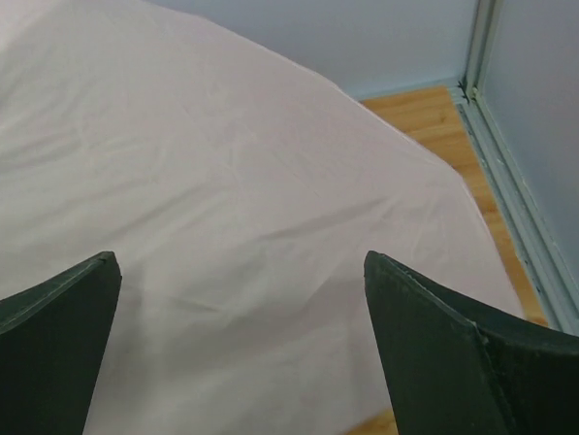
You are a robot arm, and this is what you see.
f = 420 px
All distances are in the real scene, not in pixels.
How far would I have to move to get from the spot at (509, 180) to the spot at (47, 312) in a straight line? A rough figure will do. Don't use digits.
Twenty-eight inches.
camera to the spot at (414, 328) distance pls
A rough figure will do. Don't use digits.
Four inches.
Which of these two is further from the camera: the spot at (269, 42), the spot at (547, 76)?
The spot at (269, 42).
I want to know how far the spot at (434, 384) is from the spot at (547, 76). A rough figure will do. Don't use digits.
Twenty-four inches.
